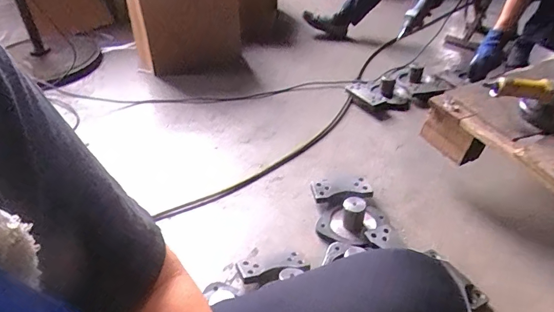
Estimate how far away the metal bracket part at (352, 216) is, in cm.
94.7
